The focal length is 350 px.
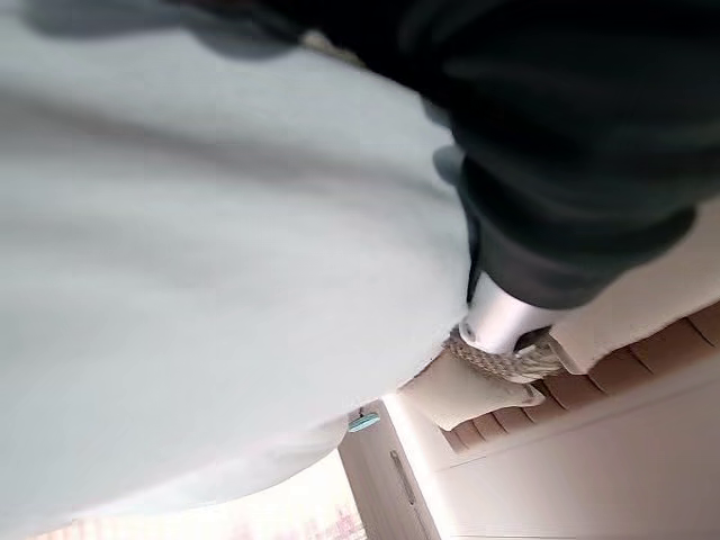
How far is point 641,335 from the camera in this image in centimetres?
89.0

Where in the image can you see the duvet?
[203,281]
